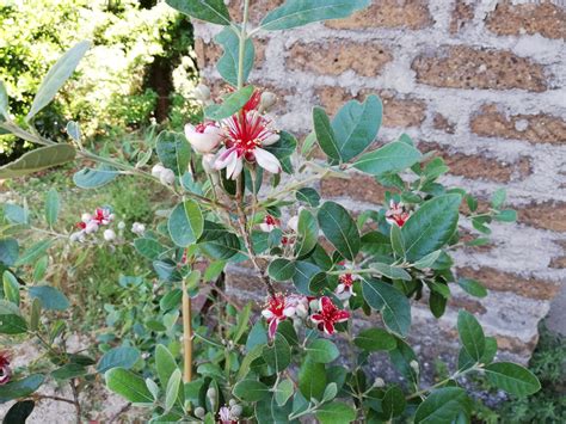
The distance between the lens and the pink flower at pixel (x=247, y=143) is 18.9 inches.
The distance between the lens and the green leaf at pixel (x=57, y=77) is 18.1 inches.
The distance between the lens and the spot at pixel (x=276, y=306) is 22.8 inches.
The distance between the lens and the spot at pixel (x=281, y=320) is 22.9 inches.
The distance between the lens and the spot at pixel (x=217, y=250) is 21.4 inches.
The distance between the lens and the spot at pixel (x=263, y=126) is 19.1 inches.
